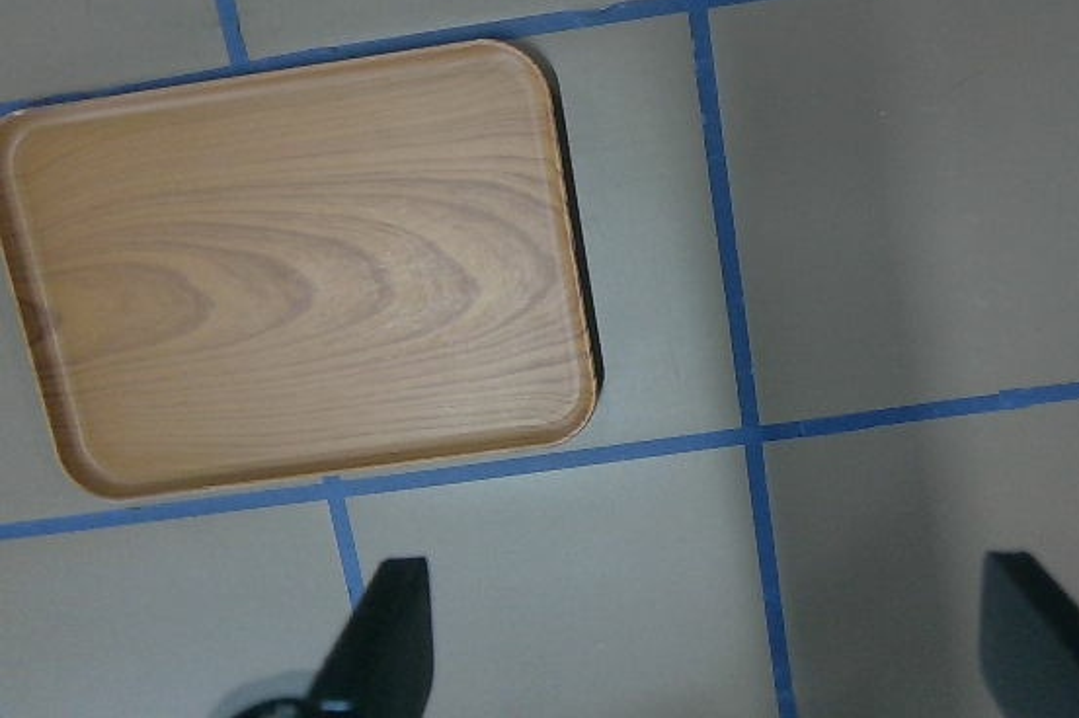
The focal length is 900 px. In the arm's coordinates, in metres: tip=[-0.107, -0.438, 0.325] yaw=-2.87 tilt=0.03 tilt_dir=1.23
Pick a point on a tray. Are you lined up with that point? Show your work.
Tray: at (301, 270)
Spot straight below the gripper: (669, 272)
Error right in the picture ≈ -0.202 m
Error up in the picture ≈ 0.006 m
Picture right, in the arm's axes = (cos(yaw), sin(yaw)) = (cos(-2.87), sin(-2.87)) = (-0.963, -0.268)
Picture up, in the arm's axes = (-sin(yaw), cos(yaw)) = (0.268, -0.963)
Move = error right × picture right + error up × picture up = -0.202 × (-0.963, -0.268) + 0.006 × (0.268, -0.963) = (0.196, 0.048) m
Goal = tip + move = (-0.107, -0.438) + (0.196, 0.048) = (0.089, -0.390) m
Length of the move = √(0.196² + 0.048²) = 0.202 m
Lined up (within 0.02 m)? 0.202 ≥ 0.02, so no
